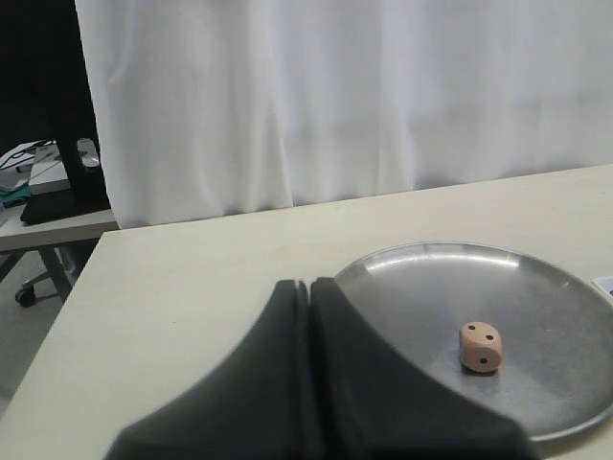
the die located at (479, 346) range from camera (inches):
14.6
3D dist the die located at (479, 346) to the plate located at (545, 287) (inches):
5.5
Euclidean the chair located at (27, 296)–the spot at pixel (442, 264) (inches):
63.9
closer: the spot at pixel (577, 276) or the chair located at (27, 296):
spot at pixel (577, 276)
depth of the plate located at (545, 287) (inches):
18.4
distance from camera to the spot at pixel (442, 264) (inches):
20.4
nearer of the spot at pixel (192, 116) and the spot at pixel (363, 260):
spot at pixel (363, 260)
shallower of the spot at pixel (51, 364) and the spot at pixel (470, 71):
spot at pixel (51, 364)
